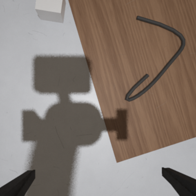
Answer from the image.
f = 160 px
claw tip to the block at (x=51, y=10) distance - 22 centimeters.
